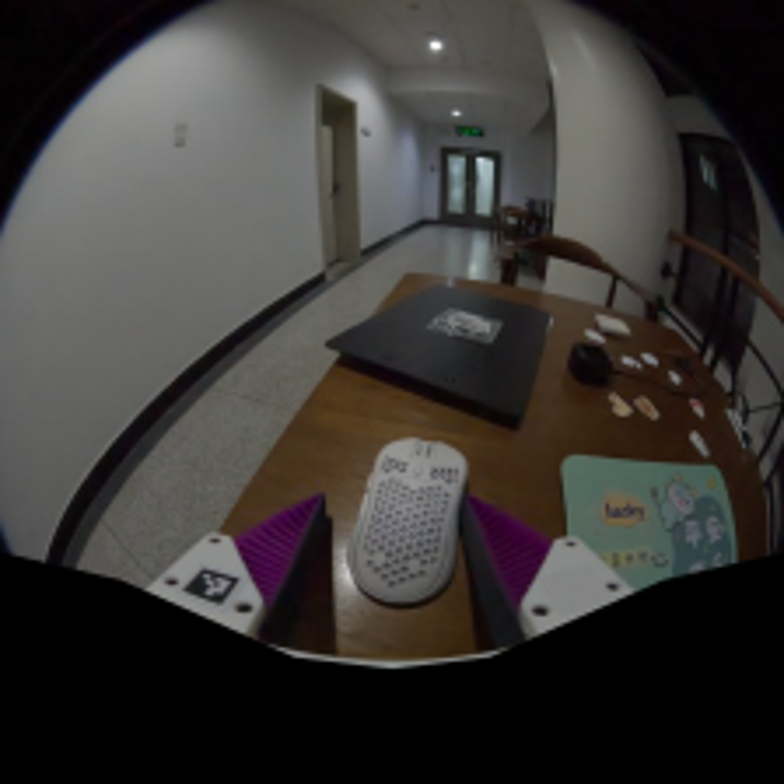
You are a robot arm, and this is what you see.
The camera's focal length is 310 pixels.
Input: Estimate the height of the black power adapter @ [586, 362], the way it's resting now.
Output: It's 30 mm tall.
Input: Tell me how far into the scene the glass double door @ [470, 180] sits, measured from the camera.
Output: Approximately 5453 mm.
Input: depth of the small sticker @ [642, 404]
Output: The small sticker @ [642, 404] sits about 283 mm away.
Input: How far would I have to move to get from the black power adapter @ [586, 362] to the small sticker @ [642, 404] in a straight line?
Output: It's about 100 mm.
